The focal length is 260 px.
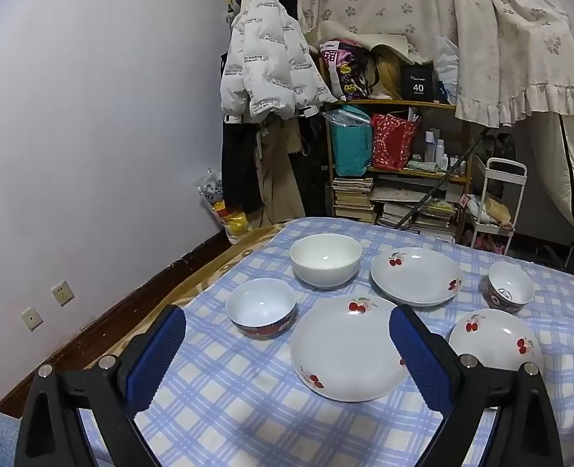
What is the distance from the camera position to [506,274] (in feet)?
1.213

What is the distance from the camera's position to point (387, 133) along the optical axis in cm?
101.3

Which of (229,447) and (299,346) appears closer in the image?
(229,447)

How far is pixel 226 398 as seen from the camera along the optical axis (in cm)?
28.8

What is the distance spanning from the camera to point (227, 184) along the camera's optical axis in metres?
1.199

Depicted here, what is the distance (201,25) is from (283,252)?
4.471 ft

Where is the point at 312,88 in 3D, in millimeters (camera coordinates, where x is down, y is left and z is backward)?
(-610, -105, -950)

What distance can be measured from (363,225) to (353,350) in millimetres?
396

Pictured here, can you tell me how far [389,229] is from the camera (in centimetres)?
63.8

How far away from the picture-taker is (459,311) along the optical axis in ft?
1.171

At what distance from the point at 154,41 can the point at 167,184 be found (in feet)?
2.450

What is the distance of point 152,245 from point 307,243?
932 mm

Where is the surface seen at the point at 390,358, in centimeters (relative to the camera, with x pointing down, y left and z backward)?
(17.9, -14.8, -31.2)

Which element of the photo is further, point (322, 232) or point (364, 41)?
point (364, 41)

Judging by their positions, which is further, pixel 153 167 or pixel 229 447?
pixel 153 167

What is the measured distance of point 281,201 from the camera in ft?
4.316

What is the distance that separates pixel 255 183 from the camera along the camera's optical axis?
1223mm

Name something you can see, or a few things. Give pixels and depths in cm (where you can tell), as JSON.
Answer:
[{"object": "patterned bowl", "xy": [510, 285]}, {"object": "blue-checked cloth", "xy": [249, 429], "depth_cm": 24.8}, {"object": "cluttered shelf", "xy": [402, 172], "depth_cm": 106.4}, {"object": "plain white bowl", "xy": [325, 264]}, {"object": "red-sided small bowl", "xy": [262, 306], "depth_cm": 43.4}]
